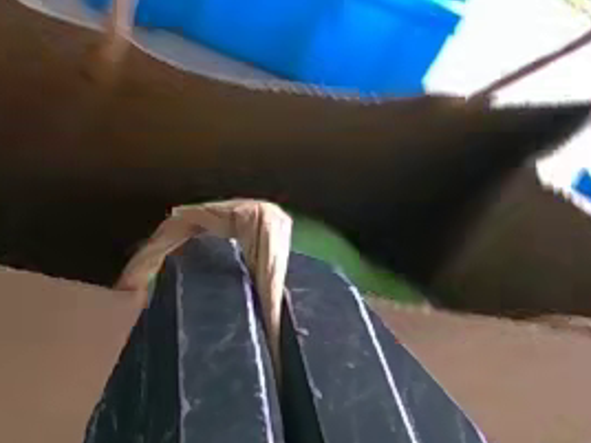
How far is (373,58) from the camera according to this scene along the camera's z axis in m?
0.443

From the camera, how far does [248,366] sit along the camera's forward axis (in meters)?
0.069

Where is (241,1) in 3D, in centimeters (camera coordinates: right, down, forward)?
(-2.7, -11.0, 42.8)

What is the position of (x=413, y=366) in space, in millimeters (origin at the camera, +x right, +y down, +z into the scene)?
(10, 12, 75)

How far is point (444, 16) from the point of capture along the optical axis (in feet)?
1.381

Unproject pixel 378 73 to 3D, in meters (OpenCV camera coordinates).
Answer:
(0.041, -0.076, 0.450)

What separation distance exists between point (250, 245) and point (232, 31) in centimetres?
36.9

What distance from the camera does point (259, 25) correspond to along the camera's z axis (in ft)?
1.436

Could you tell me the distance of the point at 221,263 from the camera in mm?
84

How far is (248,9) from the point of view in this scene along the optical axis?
43.1cm

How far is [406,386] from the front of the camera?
7.2 centimetres

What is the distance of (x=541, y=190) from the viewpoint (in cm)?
24.8

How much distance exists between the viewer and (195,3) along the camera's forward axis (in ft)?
1.412
